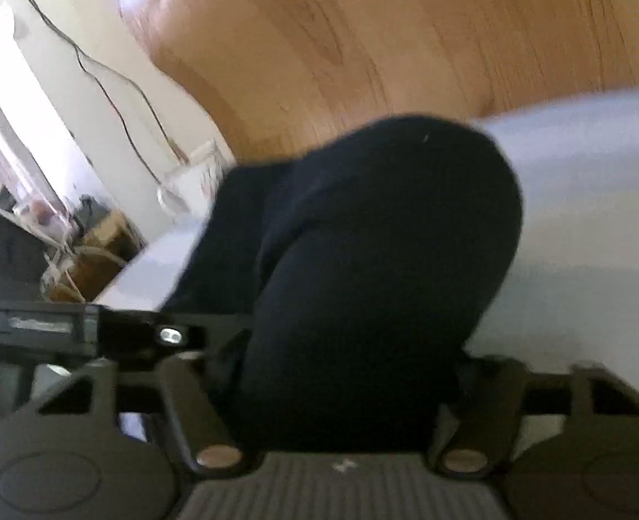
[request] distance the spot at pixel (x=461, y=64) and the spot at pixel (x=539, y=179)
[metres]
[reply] 0.155 m
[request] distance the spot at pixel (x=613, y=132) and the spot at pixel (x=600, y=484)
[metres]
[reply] 0.281 m
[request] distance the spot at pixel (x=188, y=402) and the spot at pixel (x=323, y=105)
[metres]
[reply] 0.440 m
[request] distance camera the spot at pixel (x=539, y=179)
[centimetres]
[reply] 24.9 cm
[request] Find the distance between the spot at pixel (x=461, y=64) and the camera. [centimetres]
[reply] 33.8 cm
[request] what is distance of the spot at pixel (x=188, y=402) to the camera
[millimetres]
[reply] 76 mm
